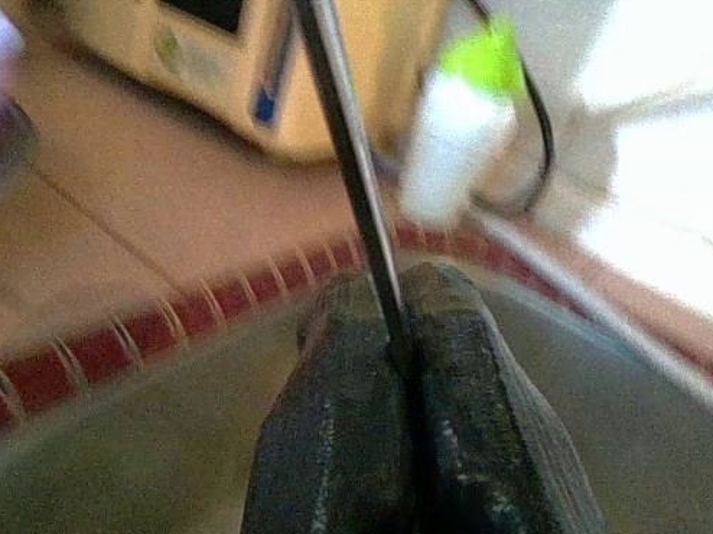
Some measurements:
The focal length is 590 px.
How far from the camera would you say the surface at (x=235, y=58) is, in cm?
~30 centimeters
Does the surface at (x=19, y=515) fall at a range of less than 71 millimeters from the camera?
no
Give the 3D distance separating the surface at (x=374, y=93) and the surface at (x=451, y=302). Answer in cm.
~28 centimeters
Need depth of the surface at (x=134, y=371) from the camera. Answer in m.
~0.19 meters
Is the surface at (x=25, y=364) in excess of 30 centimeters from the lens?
no
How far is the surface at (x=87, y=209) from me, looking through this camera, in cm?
~24 centimeters
